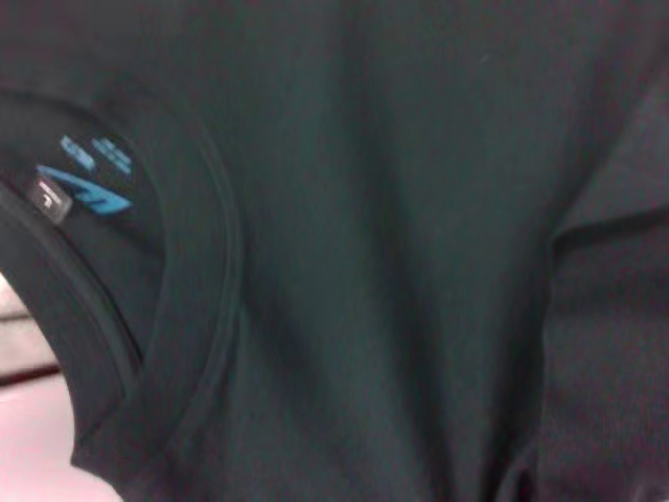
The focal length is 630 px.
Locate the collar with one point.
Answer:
(198, 315)

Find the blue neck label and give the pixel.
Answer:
(84,182)

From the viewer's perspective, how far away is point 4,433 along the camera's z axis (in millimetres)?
354
